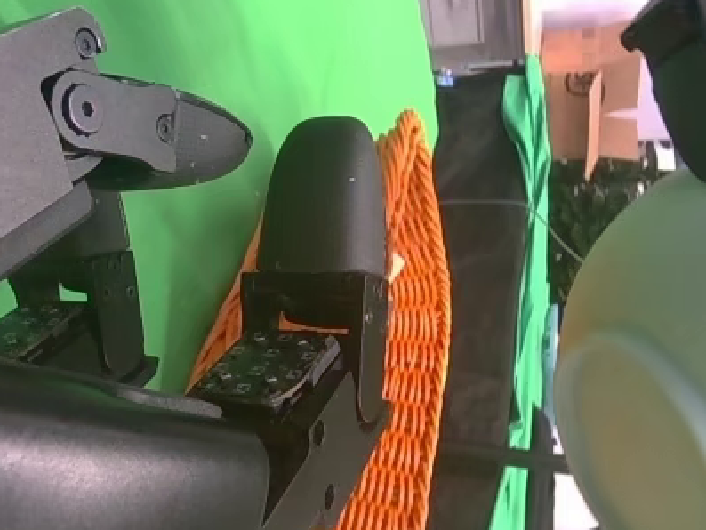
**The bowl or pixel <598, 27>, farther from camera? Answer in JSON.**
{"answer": "pixel <598, 27>"}

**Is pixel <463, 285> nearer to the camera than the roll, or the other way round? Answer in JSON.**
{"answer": null}

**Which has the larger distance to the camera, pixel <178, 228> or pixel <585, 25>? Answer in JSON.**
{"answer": "pixel <585, 25>"}

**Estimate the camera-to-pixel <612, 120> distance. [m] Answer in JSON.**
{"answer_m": 2.39}

